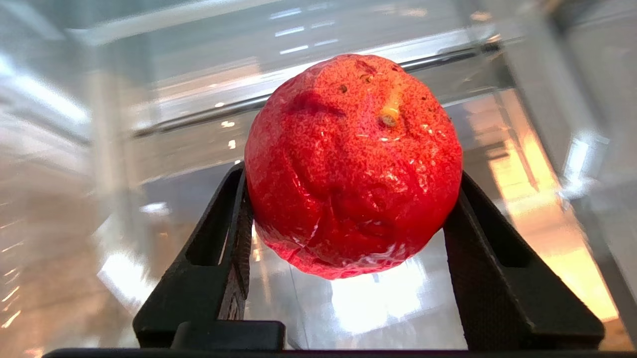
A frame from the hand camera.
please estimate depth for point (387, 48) About 382 millimeters from the camera.
